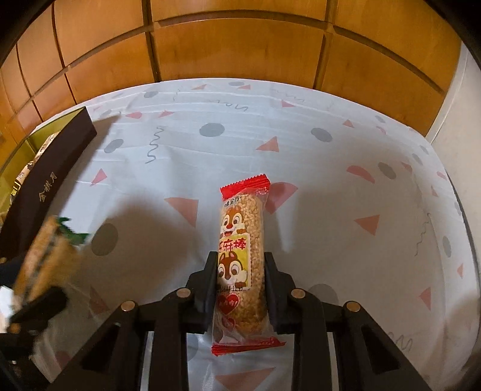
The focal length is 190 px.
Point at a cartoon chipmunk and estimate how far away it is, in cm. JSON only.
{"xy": [231, 273], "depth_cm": 9.7}
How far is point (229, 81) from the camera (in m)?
0.309
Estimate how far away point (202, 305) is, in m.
0.075
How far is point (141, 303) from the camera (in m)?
0.105
